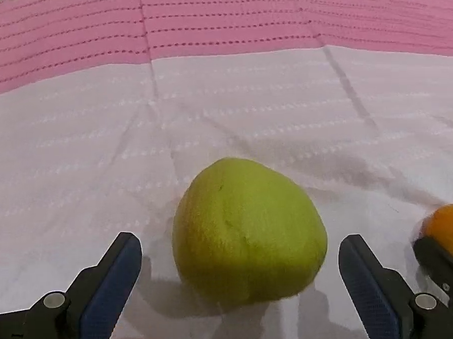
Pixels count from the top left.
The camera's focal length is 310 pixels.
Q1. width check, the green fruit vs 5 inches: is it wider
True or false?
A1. false

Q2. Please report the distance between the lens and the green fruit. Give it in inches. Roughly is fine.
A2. about 4 inches

